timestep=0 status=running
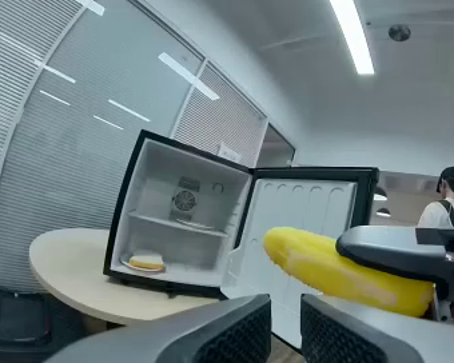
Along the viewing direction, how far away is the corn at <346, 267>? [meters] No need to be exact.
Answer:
0.11m
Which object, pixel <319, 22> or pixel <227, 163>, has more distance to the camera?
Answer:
pixel <319, 22>
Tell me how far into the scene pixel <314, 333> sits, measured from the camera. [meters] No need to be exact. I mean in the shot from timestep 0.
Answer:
0.08m
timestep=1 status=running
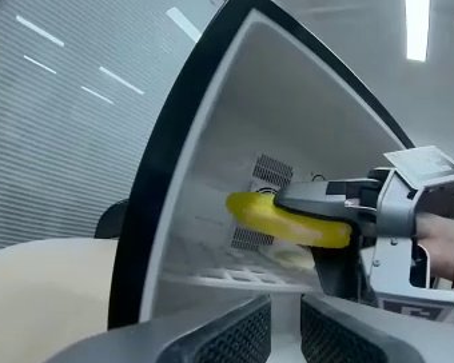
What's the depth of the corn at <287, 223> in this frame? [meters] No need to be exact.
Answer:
0.18m
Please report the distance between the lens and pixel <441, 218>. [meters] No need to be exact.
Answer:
0.11m
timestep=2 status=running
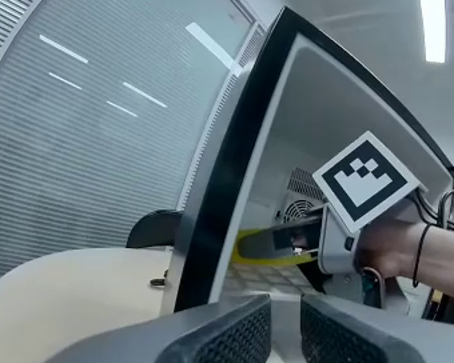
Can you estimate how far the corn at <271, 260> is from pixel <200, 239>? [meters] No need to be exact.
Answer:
0.10m
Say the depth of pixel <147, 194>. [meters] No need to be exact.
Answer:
1.10m
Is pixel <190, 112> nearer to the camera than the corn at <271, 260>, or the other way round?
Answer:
the corn at <271, 260>
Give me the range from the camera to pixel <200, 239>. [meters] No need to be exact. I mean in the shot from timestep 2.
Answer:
0.13m
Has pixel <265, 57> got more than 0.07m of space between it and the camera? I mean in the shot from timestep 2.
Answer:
yep
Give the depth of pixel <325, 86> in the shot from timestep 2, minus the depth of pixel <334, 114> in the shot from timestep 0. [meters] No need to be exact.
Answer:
-2.72m
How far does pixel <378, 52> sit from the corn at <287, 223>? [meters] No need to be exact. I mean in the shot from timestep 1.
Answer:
2.94m
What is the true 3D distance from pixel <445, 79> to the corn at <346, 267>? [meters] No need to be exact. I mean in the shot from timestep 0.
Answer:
3.27m
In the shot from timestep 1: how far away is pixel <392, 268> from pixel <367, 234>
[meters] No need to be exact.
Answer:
0.05m
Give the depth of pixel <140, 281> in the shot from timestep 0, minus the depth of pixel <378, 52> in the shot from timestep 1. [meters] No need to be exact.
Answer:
-1.22m
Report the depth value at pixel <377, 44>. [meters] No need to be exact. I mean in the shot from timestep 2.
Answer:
1.74m
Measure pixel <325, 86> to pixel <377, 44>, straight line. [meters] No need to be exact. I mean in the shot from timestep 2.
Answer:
2.77m
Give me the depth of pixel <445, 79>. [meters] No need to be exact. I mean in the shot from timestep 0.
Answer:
1.47m
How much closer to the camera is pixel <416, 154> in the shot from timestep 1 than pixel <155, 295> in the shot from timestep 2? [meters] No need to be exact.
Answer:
0.36m
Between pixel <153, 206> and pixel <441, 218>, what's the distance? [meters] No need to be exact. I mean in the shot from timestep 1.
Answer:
0.22m
